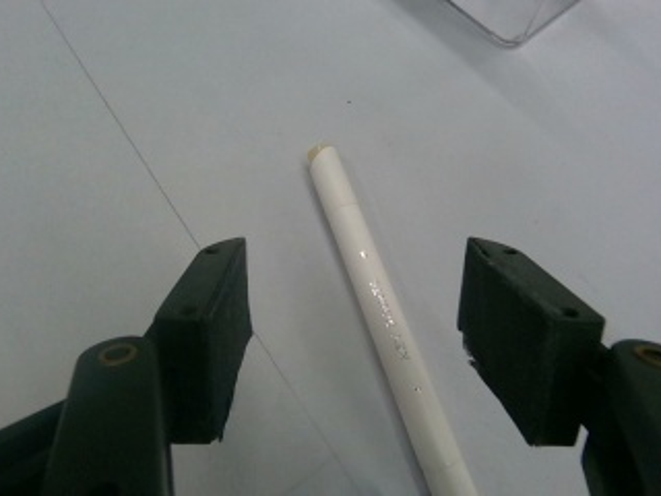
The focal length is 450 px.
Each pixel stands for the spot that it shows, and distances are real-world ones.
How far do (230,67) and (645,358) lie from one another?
188mm

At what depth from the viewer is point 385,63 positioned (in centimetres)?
20.1

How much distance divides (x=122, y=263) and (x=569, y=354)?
0.496 ft

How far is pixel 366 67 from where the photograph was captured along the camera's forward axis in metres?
0.20

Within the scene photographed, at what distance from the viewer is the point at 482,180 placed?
181 mm

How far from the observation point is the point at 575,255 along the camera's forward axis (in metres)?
0.17

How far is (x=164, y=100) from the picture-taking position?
0.633ft

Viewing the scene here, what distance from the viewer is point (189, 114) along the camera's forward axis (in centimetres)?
19.1

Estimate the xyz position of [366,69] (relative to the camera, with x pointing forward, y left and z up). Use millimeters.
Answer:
(200, -16, 79)

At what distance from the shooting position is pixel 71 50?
203mm

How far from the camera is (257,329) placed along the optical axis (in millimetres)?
160

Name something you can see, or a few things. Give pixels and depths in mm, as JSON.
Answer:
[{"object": "white pen", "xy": [381, 311], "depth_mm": 153}]

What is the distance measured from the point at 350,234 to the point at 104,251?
3.71 inches

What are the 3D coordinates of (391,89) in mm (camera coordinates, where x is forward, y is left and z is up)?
(196, -26, 69)

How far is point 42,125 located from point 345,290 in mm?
149

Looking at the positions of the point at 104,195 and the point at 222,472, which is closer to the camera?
the point at 222,472

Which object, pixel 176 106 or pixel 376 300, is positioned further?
pixel 176 106

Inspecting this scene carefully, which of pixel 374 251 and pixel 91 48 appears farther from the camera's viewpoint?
pixel 91 48
